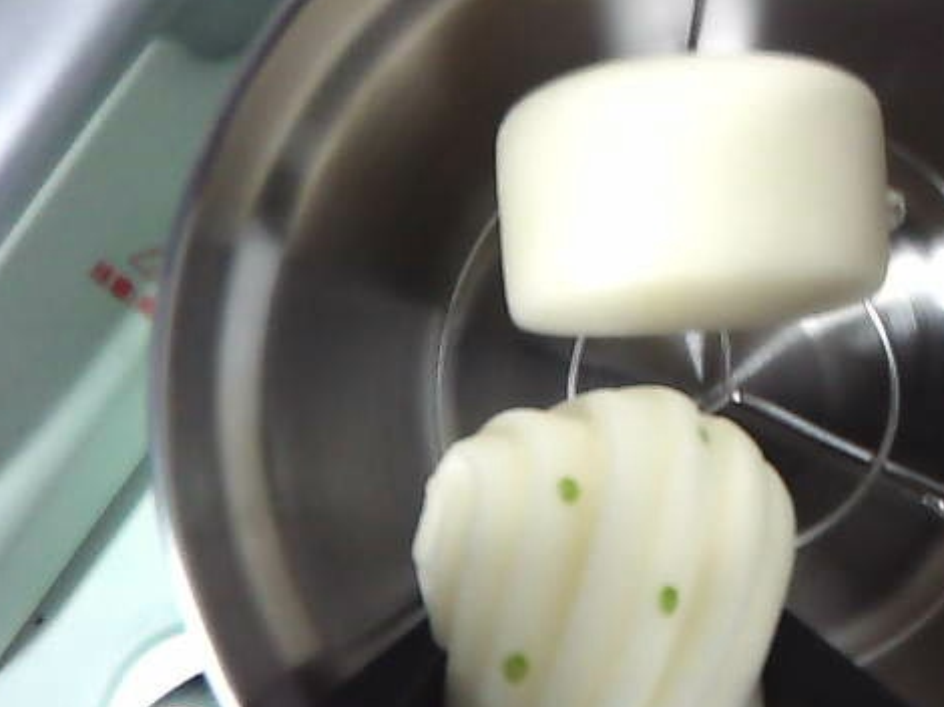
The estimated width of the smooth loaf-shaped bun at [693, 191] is 1.5 in.
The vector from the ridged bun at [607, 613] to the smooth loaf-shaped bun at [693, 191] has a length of 2.4 in.
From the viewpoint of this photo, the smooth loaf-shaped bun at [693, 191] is 4.9 in away.
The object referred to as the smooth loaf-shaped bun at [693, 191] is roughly 2.3 in long.
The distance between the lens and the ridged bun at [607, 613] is 3.6 in.
